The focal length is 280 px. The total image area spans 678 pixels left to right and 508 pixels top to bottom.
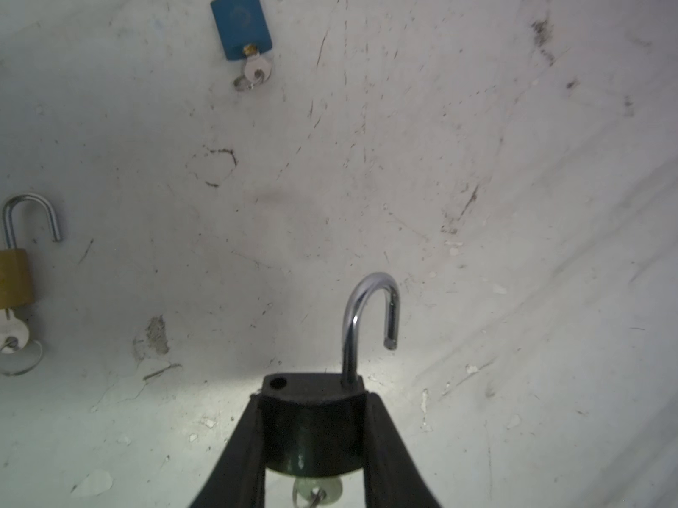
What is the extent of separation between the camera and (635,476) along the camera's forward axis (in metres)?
0.198

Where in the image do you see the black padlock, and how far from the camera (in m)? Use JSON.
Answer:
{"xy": [312, 426], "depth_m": 0.083}

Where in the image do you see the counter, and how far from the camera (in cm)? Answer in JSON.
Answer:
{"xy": [488, 175], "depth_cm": 17.9}

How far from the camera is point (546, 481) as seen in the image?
0.183m

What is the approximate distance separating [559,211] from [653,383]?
12.3 centimetres

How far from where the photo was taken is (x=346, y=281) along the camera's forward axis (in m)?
0.158

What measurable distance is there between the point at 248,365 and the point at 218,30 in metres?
0.159

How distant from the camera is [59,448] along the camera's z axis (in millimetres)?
125

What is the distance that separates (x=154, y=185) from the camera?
0.136 m

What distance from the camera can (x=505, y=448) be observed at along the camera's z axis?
17.8cm

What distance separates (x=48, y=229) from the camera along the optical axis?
125mm

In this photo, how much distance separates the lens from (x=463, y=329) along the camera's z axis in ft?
0.568

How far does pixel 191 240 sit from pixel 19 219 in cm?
7.8

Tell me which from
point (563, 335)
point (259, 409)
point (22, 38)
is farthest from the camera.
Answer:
point (563, 335)

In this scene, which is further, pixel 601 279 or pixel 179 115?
pixel 601 279

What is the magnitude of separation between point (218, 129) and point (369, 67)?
0.090m

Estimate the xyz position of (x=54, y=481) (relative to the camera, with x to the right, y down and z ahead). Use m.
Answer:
(-0.134, 0.100, 0.125)

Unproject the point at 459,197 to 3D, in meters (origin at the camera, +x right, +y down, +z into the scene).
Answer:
(0.070, -0.031, 0.174)

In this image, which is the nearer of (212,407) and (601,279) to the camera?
(212,407)
